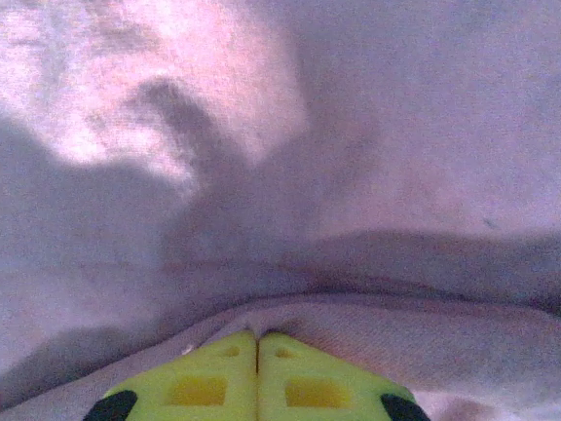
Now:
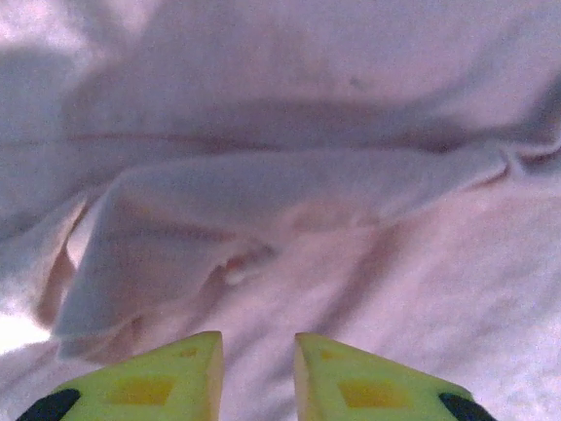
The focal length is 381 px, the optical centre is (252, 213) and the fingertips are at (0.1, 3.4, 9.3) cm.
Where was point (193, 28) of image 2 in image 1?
[316, 165]
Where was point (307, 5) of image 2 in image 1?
[451, 153]
